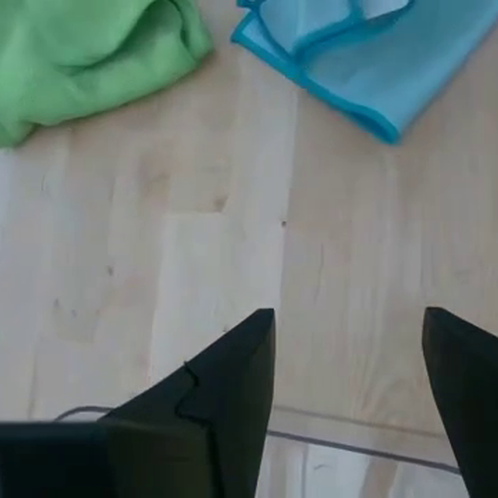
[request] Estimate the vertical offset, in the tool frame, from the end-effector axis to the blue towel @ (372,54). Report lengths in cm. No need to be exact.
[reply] Move 8 centimeters up.
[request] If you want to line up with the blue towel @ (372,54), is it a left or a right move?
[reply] The blue towel? right.
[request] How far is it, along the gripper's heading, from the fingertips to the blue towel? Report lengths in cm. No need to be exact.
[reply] Close to 25 centimeters.
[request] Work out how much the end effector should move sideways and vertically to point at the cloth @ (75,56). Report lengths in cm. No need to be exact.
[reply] 19 centimeters left and 8 centimeters up, roughly.
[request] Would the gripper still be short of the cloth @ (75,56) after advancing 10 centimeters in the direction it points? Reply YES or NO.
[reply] YES
